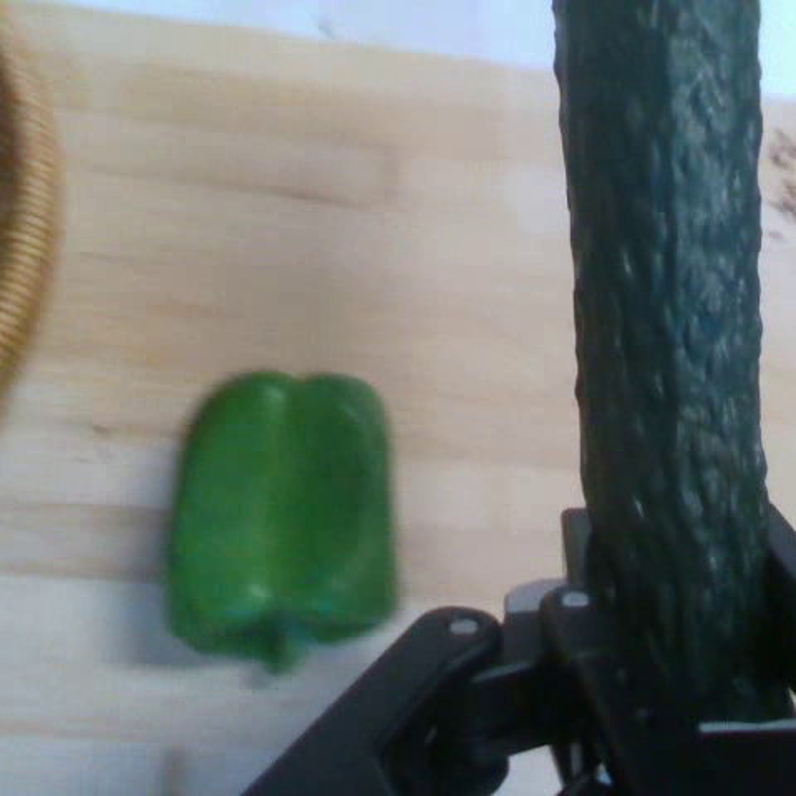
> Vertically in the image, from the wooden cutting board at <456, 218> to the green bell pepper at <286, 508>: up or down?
down
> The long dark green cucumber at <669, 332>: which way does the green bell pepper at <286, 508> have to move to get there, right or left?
right
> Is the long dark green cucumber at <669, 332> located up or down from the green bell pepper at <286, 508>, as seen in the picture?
up
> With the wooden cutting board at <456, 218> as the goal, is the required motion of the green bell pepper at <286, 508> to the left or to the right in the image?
right
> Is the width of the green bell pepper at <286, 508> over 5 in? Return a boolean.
false
